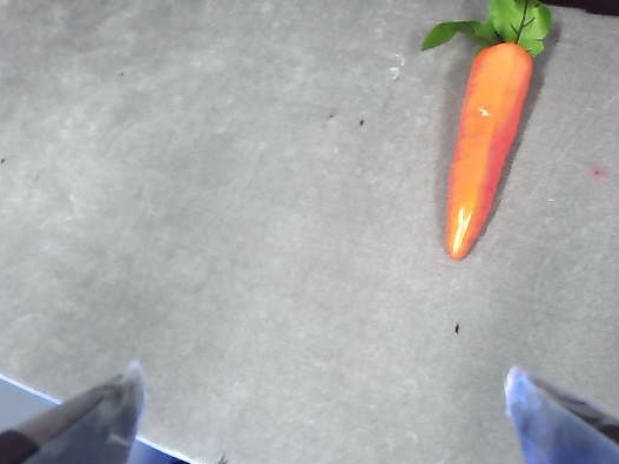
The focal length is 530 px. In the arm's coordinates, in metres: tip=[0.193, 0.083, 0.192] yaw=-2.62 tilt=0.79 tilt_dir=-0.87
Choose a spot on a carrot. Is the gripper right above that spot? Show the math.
Carrot: at (510, 38)
Spot straight below the gripper: (384, 453)
Offset right in the image ~ 0.095 m
Offset up in the image ~ 0.256 m
Image right, in the arm's axes = (cos(yaw), sin(yaw)) = (cos(-2.62), sin(-2.62)) = (-0.867, -0.498)
Image up, in the arm's axes = (-sin(yaw), cos(yaw)) = (0.498, -0.867)
Move = offset right * image right + offset up * image up = 0.095 * (-0.867, -0.498) + 0.256 * (0.498, -0.867) = (0.045, -0.269) m
Target = tip + move = (0.193, 0.083) + (0.045, -0.269) = (0.238, -0.186) m
Distance to move = sqrt(0.045**2 + (-0.269)**2) = 0.273 m
Lined up (within 0.02 m)? 0.273 >= 0.02, so no
